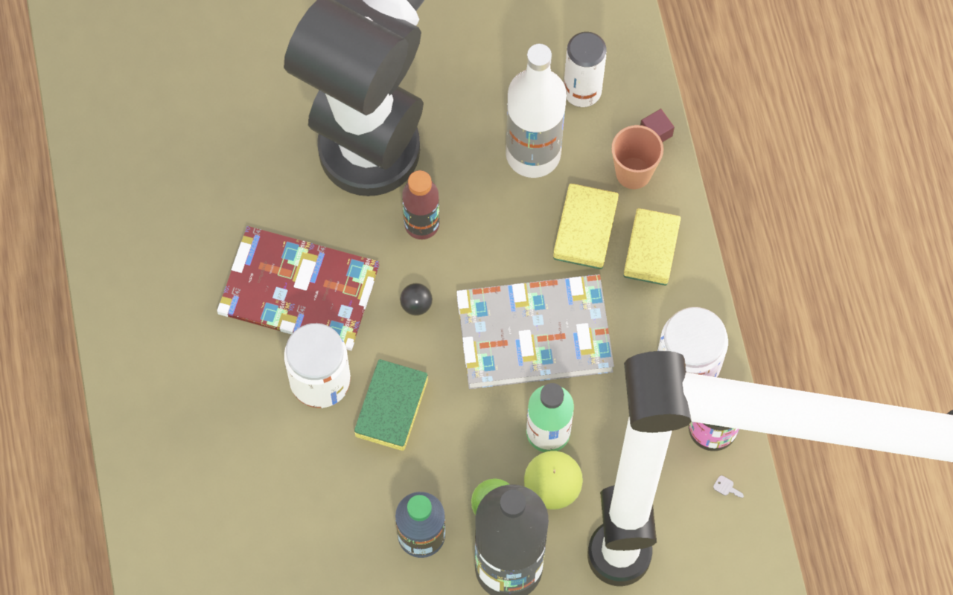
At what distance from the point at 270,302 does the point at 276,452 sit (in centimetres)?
20.7

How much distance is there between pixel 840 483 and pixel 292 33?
1.28m

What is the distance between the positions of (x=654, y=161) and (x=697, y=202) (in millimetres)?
85

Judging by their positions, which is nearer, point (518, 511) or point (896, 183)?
point (518, 511)

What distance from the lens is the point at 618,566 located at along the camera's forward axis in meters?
2.99

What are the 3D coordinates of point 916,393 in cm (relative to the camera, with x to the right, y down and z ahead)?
(75.1, 16.3, 400.8)

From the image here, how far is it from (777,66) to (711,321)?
128.7 cm

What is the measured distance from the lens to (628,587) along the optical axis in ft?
9.92

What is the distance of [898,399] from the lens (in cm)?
400.4

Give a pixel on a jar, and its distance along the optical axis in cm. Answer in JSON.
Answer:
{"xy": [317, 365], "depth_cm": 299.7}

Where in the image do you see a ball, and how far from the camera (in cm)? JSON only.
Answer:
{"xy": [415, 299], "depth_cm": 311.6}

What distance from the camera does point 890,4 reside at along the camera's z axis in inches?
168.13

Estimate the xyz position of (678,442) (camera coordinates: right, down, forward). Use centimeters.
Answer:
(26.6, 19.1, 309.1)

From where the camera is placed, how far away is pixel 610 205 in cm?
318.1

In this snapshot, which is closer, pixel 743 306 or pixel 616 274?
pixel 616 274

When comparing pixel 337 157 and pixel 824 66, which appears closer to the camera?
pixel 337 157

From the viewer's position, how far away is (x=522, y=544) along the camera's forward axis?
9.146 feet

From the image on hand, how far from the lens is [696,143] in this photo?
4172 mm

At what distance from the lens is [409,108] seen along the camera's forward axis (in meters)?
3.08
